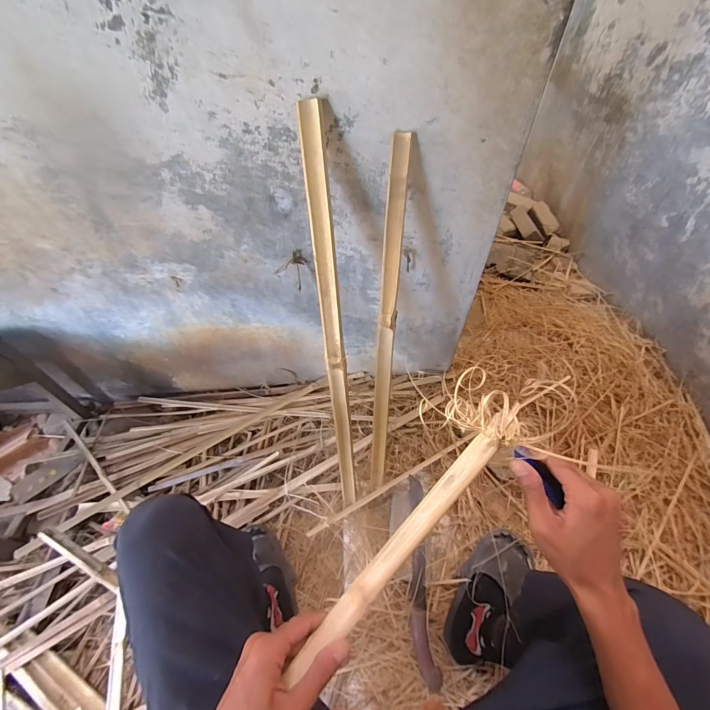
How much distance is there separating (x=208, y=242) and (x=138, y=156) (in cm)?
17.4

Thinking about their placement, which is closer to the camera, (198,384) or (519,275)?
(198,384)

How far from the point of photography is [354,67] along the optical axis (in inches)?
18.82

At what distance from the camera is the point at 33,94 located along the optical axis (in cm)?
49.5

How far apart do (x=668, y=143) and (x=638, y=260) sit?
34.2 centimetres

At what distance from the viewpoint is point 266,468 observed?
0.959 metres

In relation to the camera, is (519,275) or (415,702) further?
(519,275)

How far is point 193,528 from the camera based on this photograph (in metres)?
0.448

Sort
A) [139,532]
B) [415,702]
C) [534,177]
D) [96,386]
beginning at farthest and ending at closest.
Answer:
[534,177] > [96,386] > [415,702] > [139,532]

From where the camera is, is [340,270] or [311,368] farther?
[311,368]

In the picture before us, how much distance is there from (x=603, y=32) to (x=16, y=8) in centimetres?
171.4

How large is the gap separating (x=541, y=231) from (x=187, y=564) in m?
1.732

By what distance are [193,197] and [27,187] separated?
256mm

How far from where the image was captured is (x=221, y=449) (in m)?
1.005

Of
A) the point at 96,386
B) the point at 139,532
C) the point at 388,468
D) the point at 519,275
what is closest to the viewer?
the point at 139,532

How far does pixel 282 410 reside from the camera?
1029 millimetres

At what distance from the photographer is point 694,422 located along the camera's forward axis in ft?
3.107

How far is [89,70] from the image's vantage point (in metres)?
0.472

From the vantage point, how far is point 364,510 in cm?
89.1

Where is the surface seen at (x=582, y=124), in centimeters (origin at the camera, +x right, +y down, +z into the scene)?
(91.6, -93.0, 136.0)

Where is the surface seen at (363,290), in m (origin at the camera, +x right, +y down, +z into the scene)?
(0.022, -0.156, 0.820)

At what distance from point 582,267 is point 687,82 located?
1.987 ft

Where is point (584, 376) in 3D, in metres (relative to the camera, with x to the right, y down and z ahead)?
(0.720, 0.068, 1.060)
